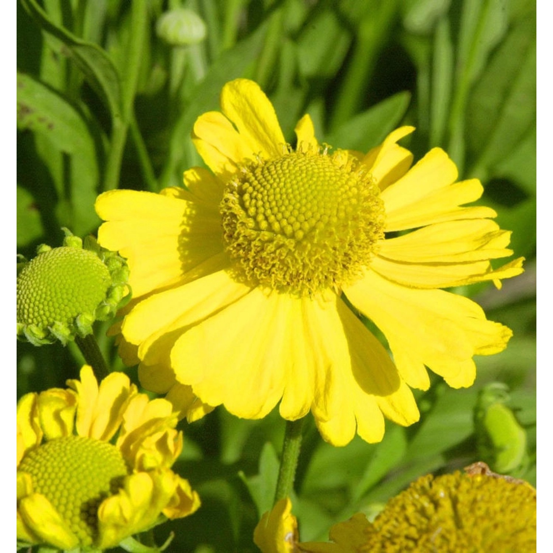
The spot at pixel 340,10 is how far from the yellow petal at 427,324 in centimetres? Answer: 7.9 cm.
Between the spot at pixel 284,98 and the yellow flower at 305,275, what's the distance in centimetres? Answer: 5.2 cm.
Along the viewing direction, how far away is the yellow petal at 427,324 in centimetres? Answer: 14.8 cm.
